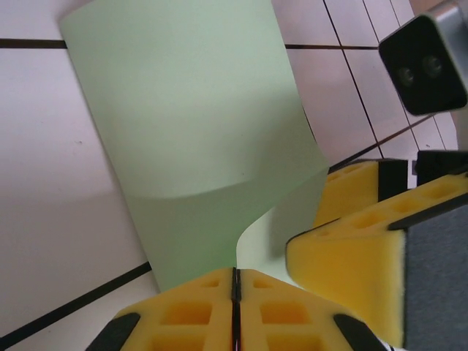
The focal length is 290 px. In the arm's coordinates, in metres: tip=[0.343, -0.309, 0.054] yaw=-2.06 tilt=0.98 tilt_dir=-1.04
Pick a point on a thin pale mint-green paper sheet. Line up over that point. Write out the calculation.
Thin pale mint-green paper sheet: pixel (187, 80)
Going straight down, the gripper lands at: (176, 280)
Gap right in the picture ≈ -0.003 m
Gap up in the picture ≈ 0.099 m
Picture right, in the arm's axes = (cos(yaw), sin(yaw)) = (cos(-2.06), sin(-2.06)) = (-0.470, -0.883)
Picture up, in the arm's axes = (-sin(yaw), cos(yaw)) = (0.883, -0.470)
Move = gap right × picture right + gap up × picture up = -0.003 × (-0.470, -0.883) + 0.099 × (0.883, -0.470) = (0.089, -0.044) m
New position = tip + move = (0.343, -0.309) + (0.089, -0.044) = (0.432, -0.353) m
Distance to move = √(0.089² + (-0.044)²) = 0.099 m
Lined up before the move (within 0.02 m)? 0.099 ≥ 0.02, so no
